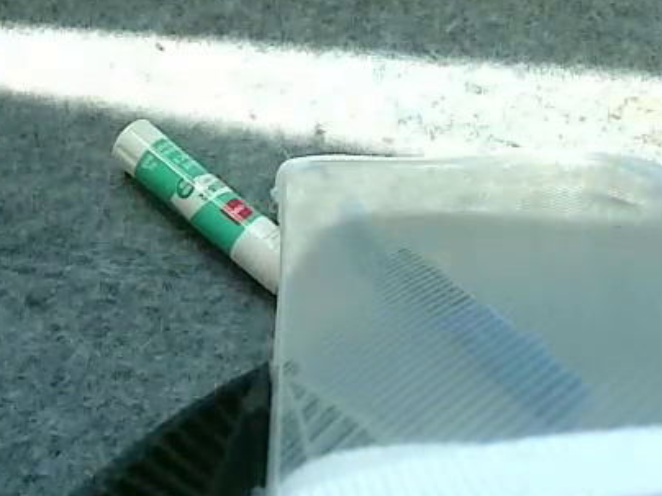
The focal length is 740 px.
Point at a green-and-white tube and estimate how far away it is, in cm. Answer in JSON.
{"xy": [199, 200], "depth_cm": 26.1}
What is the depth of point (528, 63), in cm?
28.5
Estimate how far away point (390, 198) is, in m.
0.243
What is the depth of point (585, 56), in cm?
28.4
